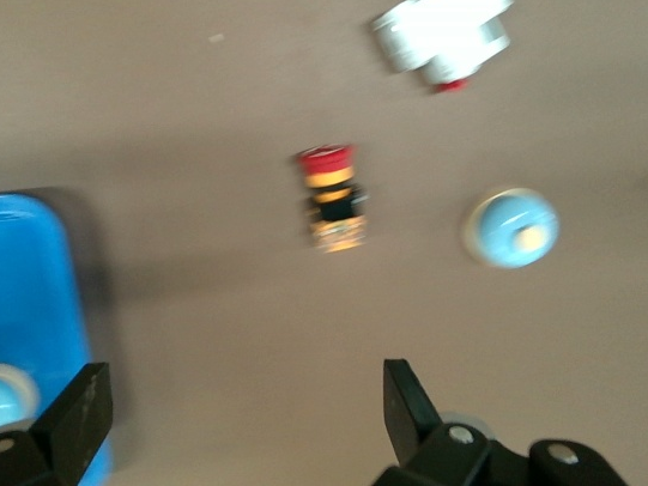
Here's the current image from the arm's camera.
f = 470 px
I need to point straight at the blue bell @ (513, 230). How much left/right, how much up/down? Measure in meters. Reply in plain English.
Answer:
Go 0.193 metres to the right and 0.015 metres up.
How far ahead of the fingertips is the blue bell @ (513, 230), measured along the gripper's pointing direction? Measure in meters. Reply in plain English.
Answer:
Something like 0.191 metres.
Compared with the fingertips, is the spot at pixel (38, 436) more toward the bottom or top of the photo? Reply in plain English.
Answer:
The spot at pixel (38, 436) is closer to the bottom edge than the fingertips.
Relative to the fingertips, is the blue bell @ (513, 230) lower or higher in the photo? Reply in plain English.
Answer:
In the photo, the blue bell @ (513, 230) appears higher than the fingertips.
